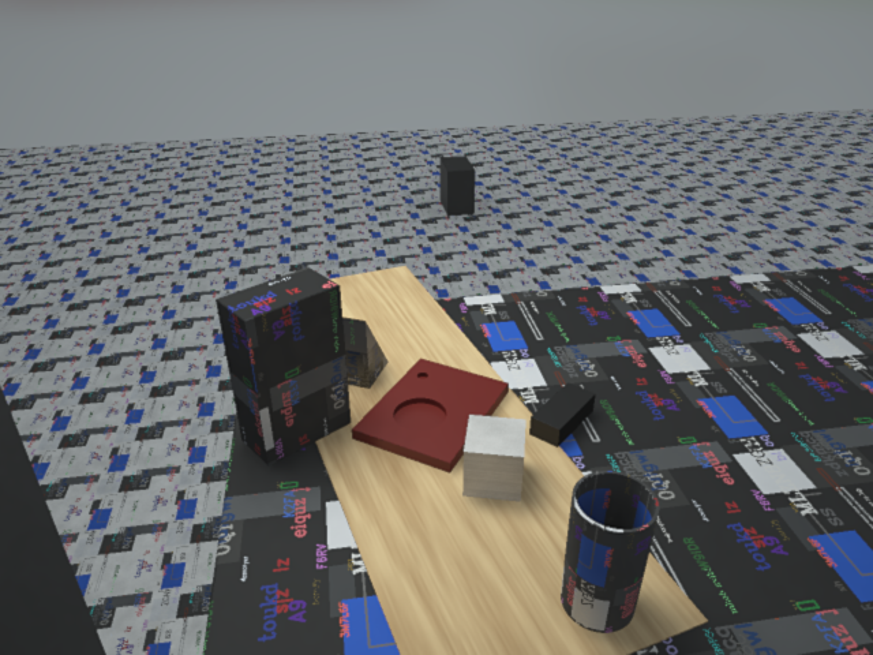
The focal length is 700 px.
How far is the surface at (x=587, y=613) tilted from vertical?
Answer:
Approximately 1°
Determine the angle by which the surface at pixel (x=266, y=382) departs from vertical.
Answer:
Approximately 0°
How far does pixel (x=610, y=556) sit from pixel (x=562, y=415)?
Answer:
Approximately 22.1 cm
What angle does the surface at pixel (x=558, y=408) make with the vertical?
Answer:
Approximately 90°
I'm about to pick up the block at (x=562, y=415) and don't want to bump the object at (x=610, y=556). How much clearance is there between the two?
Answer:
Approximately 14.0 cm
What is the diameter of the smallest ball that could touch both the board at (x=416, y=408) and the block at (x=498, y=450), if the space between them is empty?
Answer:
Approximately 0.6 cm
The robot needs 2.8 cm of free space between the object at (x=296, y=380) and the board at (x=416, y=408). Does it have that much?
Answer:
No
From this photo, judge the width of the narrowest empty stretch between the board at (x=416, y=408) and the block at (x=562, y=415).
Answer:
Approximately 4.3 cm
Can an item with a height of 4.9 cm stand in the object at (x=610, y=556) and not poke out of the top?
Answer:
Yes
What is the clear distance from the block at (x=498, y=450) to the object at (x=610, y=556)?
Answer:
Approximately 8.1 cm
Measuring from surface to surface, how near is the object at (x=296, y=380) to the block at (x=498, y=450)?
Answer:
Approximately 12.2 cm
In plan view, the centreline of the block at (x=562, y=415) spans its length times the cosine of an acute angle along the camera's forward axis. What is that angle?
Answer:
Approximately 38°
